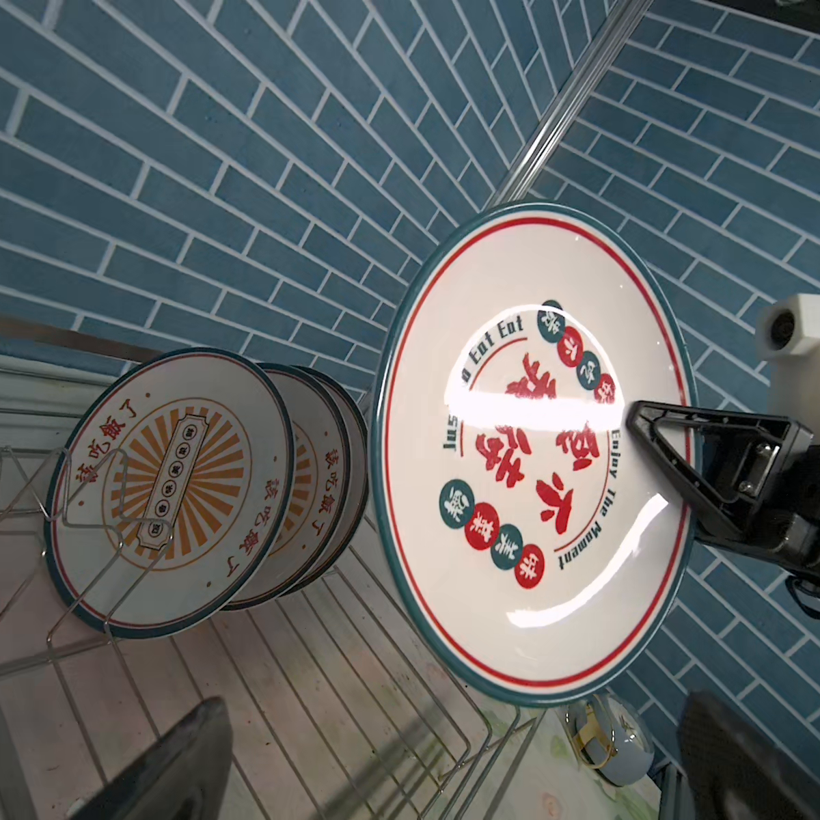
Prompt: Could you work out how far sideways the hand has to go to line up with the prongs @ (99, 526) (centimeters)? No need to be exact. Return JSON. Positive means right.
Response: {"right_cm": -23}

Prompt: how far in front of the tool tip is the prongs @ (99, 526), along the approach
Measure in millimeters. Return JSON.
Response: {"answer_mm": 195}

